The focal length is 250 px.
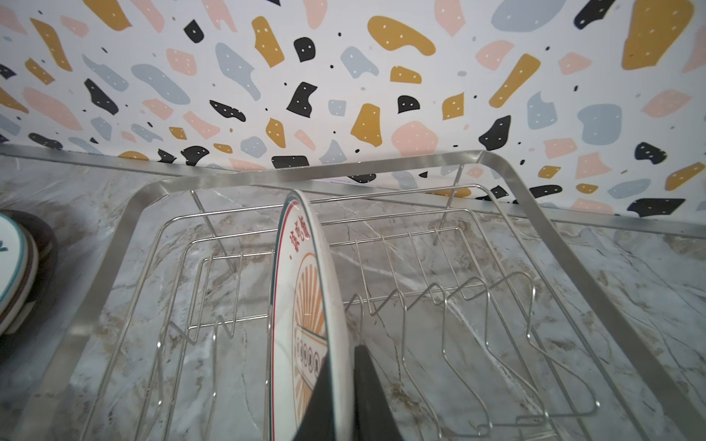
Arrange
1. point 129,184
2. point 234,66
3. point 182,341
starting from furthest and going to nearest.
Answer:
point 129,184, point 234,66, point 182,341

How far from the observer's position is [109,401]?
0.205 meters

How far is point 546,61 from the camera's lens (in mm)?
231

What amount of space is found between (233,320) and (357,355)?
7.94 inches

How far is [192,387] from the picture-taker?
0.212 metres

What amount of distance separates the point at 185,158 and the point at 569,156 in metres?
0.530

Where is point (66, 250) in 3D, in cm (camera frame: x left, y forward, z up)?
(32.3, 28.3, -3.4)

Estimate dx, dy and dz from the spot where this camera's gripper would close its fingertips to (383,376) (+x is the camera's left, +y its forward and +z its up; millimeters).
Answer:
(-33, 124, -81)

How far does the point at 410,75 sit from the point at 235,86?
7.84 inches

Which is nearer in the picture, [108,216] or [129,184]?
[108,216]

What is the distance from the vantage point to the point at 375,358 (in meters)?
0.227

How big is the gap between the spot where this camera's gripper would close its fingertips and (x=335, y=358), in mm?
34

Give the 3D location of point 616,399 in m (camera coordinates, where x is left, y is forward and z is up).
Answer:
(-0.231, 0.212, -0.146)

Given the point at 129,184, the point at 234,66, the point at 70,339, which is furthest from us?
the point at 129,184

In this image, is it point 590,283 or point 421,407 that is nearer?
point 590,283

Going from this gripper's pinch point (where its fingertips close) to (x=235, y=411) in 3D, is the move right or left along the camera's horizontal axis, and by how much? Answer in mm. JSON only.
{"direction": "left", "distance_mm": 91}

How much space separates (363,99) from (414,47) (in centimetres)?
6.9

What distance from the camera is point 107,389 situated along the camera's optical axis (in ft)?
0.690

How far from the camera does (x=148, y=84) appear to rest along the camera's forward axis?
11.82 inches

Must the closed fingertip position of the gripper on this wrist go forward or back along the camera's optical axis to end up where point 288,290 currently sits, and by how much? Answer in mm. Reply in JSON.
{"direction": "forward", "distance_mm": 94}

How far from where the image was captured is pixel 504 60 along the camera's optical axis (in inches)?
9.26

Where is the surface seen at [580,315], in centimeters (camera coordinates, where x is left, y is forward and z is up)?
(-23.9, 25.2, -9.3)

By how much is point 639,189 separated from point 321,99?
419mm

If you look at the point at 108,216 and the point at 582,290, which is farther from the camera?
the point at 108,216

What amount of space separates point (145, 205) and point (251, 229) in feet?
0.408

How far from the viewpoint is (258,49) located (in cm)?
25.6

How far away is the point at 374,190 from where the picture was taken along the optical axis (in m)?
0.355
